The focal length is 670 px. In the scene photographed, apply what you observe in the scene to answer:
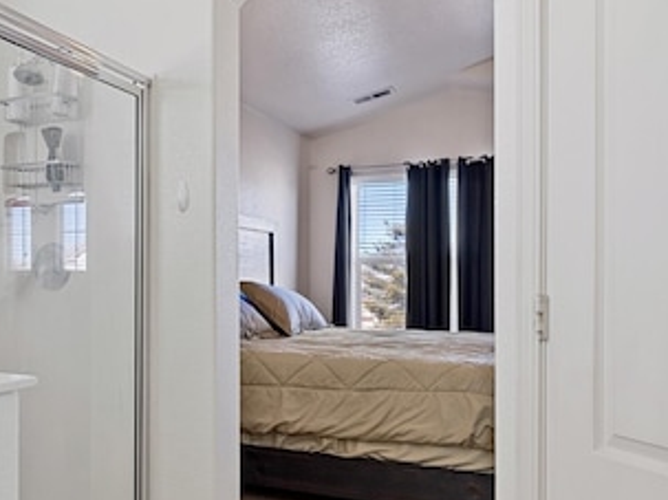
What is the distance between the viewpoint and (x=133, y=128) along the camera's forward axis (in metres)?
2.26

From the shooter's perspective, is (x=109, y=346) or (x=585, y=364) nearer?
(x=585, y=364)

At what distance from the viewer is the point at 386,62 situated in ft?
17.7

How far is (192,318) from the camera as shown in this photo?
222 cm

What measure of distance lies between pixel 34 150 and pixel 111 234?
1.25 ft

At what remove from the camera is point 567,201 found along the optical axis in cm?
143

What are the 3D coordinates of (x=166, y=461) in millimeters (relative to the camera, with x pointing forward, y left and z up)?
(2220, 581, -732)

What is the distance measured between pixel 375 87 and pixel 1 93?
4.45 metres

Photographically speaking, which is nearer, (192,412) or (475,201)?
(192,412)

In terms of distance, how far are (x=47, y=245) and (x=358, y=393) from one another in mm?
1815

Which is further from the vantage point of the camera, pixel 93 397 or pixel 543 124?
pixel 93 397

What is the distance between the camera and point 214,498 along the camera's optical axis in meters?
2.17

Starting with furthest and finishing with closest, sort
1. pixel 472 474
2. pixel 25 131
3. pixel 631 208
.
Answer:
pixel 472 474, pixel 25 131, pixel 631 208

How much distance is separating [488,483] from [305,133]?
4.41 meters

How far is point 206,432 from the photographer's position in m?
2.18

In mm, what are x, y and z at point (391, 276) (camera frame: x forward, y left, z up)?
(6685, -506, -265)

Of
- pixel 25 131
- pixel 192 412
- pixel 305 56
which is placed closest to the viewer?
pixel 25 131

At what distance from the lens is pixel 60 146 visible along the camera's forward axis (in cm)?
199

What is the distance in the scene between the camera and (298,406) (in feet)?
11.0

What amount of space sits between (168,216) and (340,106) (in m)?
4.16

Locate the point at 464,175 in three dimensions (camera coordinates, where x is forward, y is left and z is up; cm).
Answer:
(647, -112, 67)

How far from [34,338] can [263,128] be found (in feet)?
13.9

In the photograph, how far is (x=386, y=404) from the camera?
3247 mm
